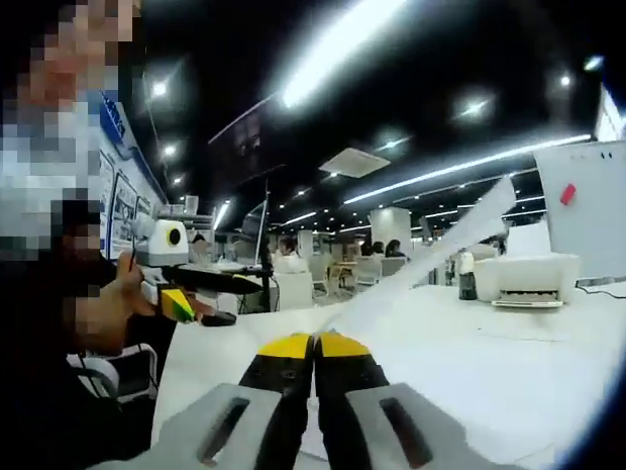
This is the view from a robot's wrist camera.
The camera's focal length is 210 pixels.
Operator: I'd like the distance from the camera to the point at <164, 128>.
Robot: Somewhere near 2377 millimeters.
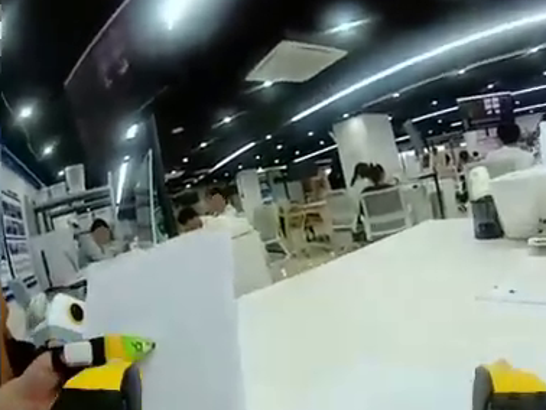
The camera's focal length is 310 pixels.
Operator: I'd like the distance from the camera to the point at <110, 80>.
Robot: Somewhere near 764 millimeters.
